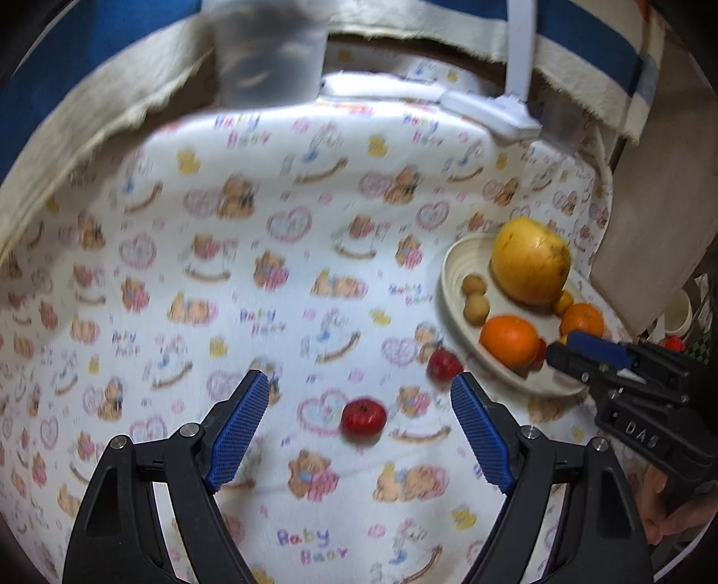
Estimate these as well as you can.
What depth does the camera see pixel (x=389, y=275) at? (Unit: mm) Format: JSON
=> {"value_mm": 256}
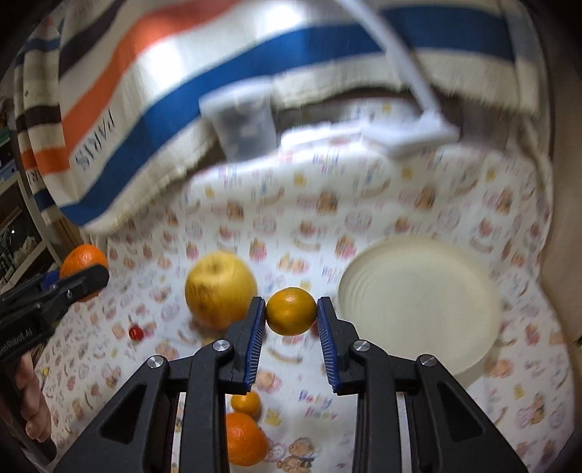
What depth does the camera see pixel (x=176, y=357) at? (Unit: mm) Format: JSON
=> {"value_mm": 222}
